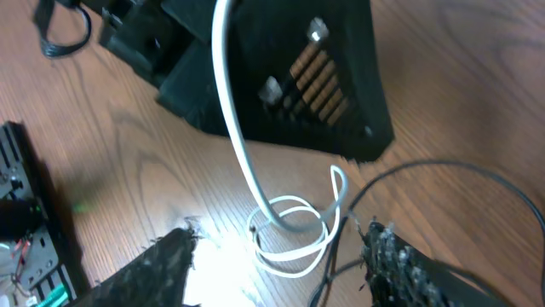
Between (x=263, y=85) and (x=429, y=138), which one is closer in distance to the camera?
(x=263, y=85)

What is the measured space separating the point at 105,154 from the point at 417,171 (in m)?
0.460

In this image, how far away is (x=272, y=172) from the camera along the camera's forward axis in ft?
1.208

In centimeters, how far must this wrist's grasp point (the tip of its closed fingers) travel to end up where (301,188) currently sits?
26.2

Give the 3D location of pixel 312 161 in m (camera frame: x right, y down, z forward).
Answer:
(0.055, 0.012, 0.358)

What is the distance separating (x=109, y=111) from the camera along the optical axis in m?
0.468

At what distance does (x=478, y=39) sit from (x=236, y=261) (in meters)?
0.413

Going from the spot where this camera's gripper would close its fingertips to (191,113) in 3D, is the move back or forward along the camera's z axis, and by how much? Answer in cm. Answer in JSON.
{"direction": "back", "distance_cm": 2.5}

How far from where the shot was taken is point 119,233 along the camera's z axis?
1.330 feet

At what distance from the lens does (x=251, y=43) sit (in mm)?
70

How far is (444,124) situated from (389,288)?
1.028 feet

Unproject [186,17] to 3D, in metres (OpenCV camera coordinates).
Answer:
(-0.022, -0.036, 0.073)

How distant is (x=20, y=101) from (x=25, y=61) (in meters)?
0.090

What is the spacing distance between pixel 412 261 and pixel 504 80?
366 millimetres

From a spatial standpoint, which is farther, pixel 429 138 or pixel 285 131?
pixel 429 138

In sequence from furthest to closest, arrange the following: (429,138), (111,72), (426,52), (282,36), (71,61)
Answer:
(71,61), (111,72), (426,52), (429,138), (282,36)

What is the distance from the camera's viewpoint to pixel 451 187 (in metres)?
0.310

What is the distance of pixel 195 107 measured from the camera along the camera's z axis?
6.9 centimetres

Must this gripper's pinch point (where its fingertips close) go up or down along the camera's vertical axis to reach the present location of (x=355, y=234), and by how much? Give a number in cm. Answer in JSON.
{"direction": "down", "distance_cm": 6.2}

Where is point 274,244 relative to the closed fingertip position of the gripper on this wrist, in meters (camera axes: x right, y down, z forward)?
(0.006, 0.080, 0.250)

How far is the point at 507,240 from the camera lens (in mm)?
285

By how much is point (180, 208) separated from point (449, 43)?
420mm

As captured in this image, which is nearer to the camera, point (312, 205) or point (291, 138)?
point (291, 138)

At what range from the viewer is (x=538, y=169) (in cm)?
29.4

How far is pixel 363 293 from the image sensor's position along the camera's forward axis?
0.307m

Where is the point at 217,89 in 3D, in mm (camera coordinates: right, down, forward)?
(-13, -15, 69)

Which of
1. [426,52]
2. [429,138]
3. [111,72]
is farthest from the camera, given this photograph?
[111,72]
